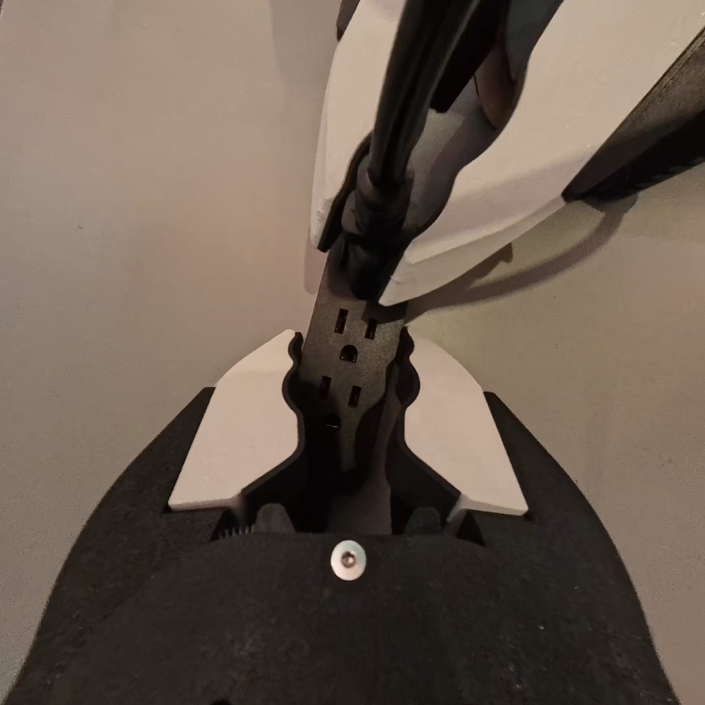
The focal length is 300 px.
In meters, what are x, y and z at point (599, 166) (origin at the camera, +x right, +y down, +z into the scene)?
(0.057, -0.043, 0.069)

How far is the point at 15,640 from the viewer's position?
5.32 inches

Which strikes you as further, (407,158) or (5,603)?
(5,603)

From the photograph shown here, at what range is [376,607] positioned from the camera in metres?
0.044

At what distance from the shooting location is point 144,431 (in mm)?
143

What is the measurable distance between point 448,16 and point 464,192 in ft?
0.143

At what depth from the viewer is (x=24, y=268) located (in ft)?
0.487

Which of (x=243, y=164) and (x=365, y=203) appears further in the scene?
(x=243, y=164)

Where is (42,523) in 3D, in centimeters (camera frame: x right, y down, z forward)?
(-14.6, 8.1, 13.9)

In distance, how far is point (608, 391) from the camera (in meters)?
0.145

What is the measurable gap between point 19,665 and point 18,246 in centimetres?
19.7

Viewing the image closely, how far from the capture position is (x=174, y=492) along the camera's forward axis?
0.063 m

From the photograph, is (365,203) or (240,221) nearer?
(365,203)

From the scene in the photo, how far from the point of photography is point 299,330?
0.147 metres

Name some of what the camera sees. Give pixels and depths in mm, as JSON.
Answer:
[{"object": "black power strip", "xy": [349, 351], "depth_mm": 124}, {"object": "table", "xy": [114, 191], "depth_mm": 152}]

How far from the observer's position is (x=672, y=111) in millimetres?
63

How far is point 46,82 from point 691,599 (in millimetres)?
409

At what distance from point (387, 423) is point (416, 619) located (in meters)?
0.101
